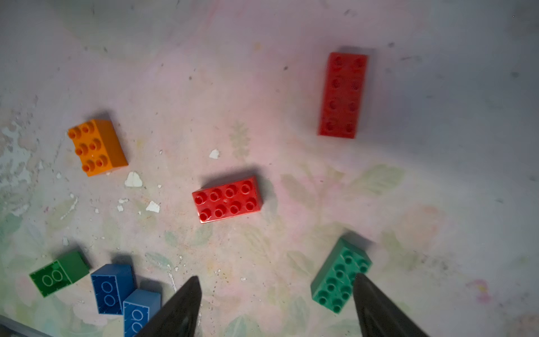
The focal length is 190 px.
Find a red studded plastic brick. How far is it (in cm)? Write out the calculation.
Location: (347, 66)
Edges: (324, 92), (361, 97)
Apparent size = √((361 − 324)² + (97 − 92)²) = 37 px
Actual size ≈ 3.2 cm
Depth = focal length × actual size ÷ apparent size = 190 × 3.2 ÷ 37 = 16.4 cm
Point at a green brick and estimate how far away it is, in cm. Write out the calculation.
Location: (68, 269)
Edges: (53, 261), (66, 285)
Apparent size = √((66 − 53)² + (285 − 261)²) = 27 px
Actual size ≈ 3.1 cm
Depth = focal length × actual size ÷ apparent size = 190 × 3.1 ÷ 27 = 21.8 cm
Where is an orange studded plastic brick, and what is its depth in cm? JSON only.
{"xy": [98, 149], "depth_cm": 19.2}
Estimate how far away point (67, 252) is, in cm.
24.0
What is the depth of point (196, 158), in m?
0.205
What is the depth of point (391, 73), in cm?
17.3
